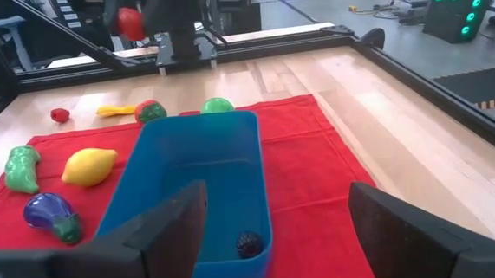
The TCP must translate sideways to align with the lemon at pixel (89, 164), by 20 cm left.
Measured against the claw, the small dark bumpy berry at pixel (249, 242) lies left.
On the wrist cam picture, the small dark bumpy berry at pixel (249, 242) is away from where the fingers aim, vertically, by 10 cm down.
